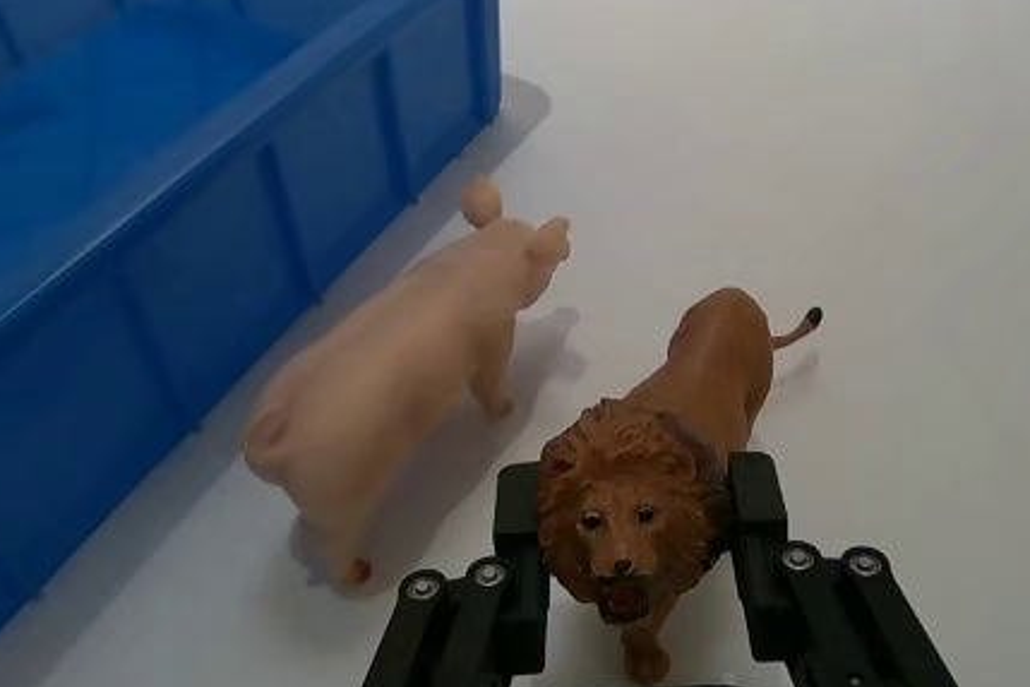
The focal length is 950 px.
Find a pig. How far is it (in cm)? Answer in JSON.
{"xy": [411, 371], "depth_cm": 19.3}
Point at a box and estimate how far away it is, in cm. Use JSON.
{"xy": [210, 239], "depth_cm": 20.9}
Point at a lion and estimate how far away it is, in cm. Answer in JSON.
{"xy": [687, 397], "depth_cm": 17.6}
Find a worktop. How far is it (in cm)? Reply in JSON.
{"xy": [999, 154], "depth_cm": 33.1}
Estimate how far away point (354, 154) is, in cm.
25.5
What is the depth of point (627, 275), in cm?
27.8
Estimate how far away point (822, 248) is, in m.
0.291
